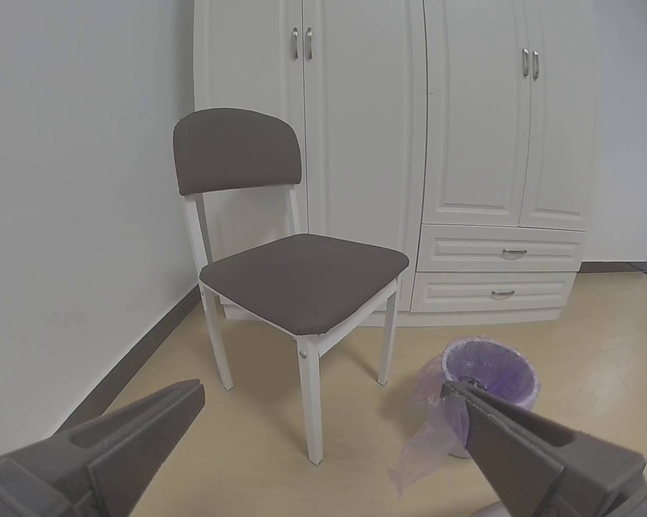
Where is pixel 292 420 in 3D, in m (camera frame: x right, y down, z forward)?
(-0.085, 0.454, 0.659)

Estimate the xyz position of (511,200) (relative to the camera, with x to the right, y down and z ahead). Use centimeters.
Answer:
(69.1, -21.1, 82.6)

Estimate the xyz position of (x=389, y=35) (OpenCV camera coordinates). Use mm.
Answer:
(214, -712, 666)

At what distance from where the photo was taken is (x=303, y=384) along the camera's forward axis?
0.436m

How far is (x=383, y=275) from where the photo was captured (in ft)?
1.717

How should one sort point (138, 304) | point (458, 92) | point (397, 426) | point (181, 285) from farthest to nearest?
point (181, 285) → point (138, 304) → point (458, 92) → point (397, 426)

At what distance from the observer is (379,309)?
1027 millimetres

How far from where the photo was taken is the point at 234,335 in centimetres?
101.6

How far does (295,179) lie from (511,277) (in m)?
0.925

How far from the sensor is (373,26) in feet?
2.160

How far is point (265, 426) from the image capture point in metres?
0.637

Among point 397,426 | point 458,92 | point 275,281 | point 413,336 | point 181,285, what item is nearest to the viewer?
point 275,281

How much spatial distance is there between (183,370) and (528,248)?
1.376 meters

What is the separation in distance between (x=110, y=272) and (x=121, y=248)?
0.094m

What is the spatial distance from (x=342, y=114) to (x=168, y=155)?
74.7cm

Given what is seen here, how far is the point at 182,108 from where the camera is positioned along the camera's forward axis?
101.9cm

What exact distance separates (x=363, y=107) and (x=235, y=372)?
38.49 inches

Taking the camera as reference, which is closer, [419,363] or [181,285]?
[419,363]

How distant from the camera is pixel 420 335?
1.004m

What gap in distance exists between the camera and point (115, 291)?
0.721 metres

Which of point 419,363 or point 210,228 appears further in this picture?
point 210,228

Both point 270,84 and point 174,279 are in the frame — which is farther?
point 174,279

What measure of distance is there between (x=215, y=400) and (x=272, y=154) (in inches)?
29.54
